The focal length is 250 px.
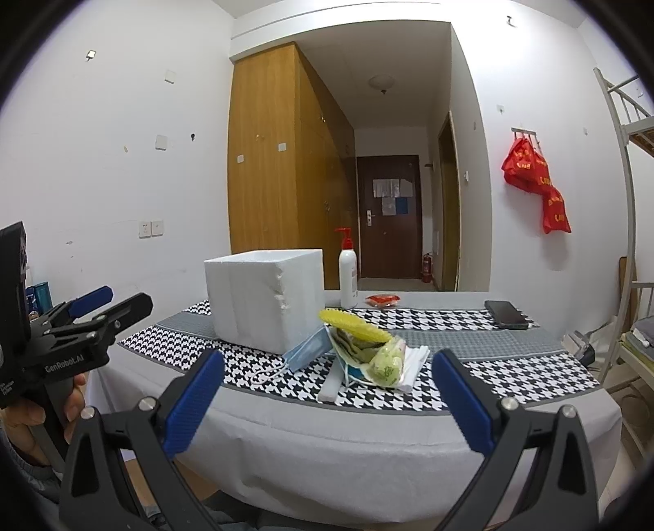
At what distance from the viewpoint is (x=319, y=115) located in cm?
202.6

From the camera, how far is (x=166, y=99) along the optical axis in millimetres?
1015

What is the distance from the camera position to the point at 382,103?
2.68 metres

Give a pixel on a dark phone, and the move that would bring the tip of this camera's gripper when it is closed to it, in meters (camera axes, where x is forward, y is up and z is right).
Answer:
(507, 315), offset (0.329, -0.048, 0.408)

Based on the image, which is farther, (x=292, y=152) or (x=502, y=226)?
(x=292, y=152)

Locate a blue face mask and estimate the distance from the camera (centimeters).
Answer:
[307, 350], 36.6 centimeters

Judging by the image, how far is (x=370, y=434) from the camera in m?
0.23

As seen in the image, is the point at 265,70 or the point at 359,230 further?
the point at 359,230

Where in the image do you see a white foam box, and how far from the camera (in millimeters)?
[265,302], 393 millimeters

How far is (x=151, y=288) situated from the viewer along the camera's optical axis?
3.785 feet

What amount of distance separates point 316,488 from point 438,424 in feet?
0.49

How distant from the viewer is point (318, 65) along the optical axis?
1.79 metres

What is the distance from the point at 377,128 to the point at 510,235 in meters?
3.32

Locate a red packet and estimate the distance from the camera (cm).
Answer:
(382, 300), 61.1 cm

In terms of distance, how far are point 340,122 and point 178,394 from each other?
11.349 ft

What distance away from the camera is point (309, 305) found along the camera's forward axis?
0.47m

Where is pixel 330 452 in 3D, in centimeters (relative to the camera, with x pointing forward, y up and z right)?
(20.6, -17.5, 0.3)

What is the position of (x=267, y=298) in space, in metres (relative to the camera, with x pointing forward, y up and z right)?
(0.389, -0.032, -0.095)

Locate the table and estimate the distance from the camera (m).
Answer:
(368, 449), 0.205 m

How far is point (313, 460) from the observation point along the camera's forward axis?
0.656 feet

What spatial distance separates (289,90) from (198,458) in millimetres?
2051

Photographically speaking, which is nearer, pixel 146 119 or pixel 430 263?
pixel 146 119

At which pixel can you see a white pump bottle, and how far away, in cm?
(348, 272), 60.5 cm
